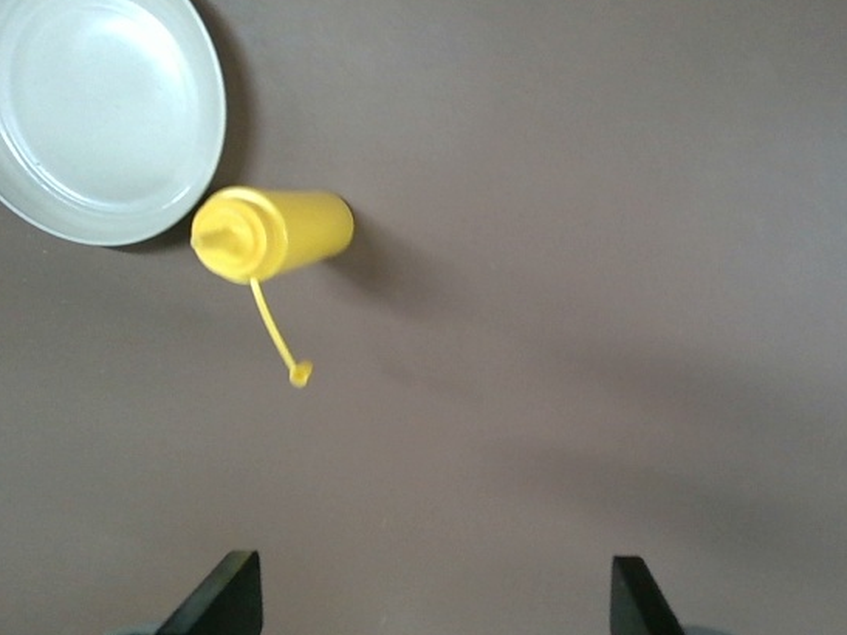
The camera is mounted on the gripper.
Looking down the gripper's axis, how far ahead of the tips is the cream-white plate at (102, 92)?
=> 28.2 cm
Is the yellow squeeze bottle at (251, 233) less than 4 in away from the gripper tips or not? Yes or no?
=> No
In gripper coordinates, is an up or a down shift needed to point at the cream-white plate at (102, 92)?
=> Up
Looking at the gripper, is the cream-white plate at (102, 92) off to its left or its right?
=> Left
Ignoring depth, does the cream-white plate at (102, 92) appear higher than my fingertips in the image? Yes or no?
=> Yes
